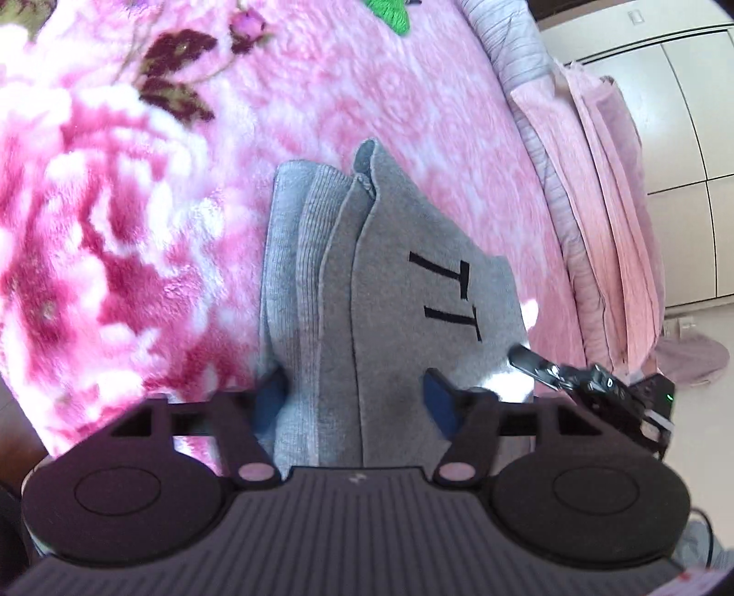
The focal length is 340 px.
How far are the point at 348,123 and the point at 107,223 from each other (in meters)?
0.18

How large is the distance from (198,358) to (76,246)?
0.225ft

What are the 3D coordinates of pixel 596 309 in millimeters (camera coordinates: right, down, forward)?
(567, 40, 676)

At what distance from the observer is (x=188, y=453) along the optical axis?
0.11m

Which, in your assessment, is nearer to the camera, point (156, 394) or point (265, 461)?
point (265, 461)

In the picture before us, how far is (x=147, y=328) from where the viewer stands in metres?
0.12

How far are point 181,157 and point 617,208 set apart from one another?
0.77 m

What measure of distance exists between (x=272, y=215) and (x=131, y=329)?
0.08m

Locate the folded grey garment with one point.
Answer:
(395,294)

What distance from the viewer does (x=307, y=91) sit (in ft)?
0.65

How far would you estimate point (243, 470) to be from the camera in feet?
0.20

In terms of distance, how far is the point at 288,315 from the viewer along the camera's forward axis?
0.474 ft

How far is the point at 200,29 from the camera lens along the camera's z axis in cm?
13.9

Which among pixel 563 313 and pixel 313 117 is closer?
pixel 313 117

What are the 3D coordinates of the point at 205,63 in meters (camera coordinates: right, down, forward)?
(-0.082, -0.123, 0.143)

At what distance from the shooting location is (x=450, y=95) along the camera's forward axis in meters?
0.40

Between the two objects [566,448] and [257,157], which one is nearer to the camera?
[566,448]

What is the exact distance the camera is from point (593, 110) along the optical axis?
49.4 cm
